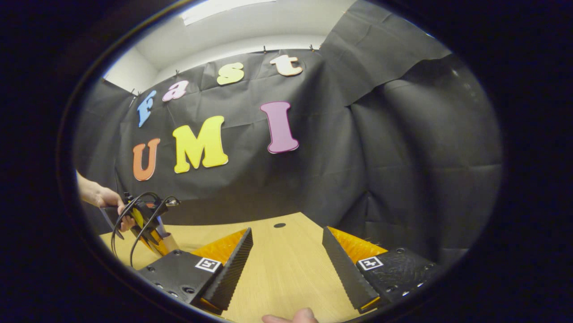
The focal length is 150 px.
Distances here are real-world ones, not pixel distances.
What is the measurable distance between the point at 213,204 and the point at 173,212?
0.309 meters

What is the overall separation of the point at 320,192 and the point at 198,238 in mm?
662

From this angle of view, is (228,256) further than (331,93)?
No

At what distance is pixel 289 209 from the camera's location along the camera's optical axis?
0.746 m

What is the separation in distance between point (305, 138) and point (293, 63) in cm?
74.0

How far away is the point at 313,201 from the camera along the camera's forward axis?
0.737 meters

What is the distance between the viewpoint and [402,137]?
1.427 feet

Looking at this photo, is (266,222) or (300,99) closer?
(266,222)

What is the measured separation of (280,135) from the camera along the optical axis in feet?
2.431

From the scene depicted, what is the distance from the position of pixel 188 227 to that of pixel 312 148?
887mm

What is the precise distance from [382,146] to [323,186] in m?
0.374

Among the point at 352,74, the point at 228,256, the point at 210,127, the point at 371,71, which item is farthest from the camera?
the point at 210,127

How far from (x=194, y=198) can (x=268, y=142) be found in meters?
0.549

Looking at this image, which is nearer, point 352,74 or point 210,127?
point 352,74

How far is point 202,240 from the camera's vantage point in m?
0.449

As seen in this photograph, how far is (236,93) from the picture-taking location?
830mm

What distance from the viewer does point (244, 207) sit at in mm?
708

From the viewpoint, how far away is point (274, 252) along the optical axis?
0.355 meters

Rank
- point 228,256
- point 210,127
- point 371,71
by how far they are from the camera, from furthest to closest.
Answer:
1. point 210,127
2. point 371,71
3. point 228,256

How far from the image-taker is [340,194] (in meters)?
0.703

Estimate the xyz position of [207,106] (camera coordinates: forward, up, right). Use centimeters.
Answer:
(79.3, 46.2, -56.0)

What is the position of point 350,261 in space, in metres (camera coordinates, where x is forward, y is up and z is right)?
(0.070, -0.075, 0.042)

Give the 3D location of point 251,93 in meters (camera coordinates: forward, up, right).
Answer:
(0.828, 0.540, -0.245)
